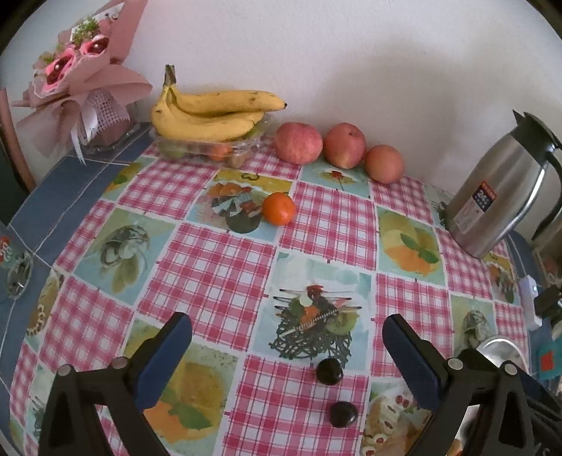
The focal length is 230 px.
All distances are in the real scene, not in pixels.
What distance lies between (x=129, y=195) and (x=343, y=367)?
0.357 metres

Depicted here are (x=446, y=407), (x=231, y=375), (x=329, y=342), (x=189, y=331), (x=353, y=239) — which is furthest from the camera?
(x=353, y=239)

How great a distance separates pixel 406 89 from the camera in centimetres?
29.9

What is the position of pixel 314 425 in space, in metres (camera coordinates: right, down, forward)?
(0.029, 0.176, 0.148)

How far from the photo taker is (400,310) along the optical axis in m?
0.230

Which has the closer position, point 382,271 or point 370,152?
point 382,271

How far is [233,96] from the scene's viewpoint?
313 millimetres

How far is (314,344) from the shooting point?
0.657 ft

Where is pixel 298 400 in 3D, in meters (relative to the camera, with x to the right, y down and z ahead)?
(0.015, 0.154, 0.164)

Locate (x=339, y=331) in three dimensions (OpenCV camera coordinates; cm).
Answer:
(5.9, 10.4, 21.0)

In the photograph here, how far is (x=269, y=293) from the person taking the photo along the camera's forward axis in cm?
23.0

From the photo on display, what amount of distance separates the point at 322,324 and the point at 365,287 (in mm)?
70

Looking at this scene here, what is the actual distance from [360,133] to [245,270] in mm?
297

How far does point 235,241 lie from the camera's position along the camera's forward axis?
264 millimetres

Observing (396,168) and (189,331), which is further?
(396,168)

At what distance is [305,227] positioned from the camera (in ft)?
0.947

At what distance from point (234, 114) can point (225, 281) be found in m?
0.264

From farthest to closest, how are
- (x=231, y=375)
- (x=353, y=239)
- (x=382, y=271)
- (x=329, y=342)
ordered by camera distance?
(x=353, y=239), (x=382, y=271), (x=329, y=342), (x=231, y=375)

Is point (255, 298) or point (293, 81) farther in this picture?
point (293, 81)

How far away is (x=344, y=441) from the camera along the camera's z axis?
137 millimetres

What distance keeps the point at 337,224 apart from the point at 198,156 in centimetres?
24.5

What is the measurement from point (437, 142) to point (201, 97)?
1.410ft

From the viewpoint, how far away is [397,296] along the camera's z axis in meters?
0.242
